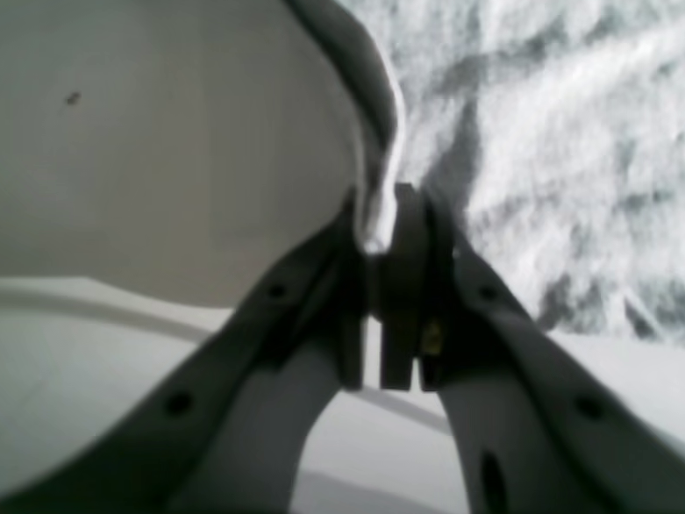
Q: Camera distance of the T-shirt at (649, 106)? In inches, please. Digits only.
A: 5.1
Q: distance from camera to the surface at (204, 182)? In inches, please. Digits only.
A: 4.5
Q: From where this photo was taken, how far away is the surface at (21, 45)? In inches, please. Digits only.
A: 4.4
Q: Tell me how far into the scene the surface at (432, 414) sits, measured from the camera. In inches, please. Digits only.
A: 4.7
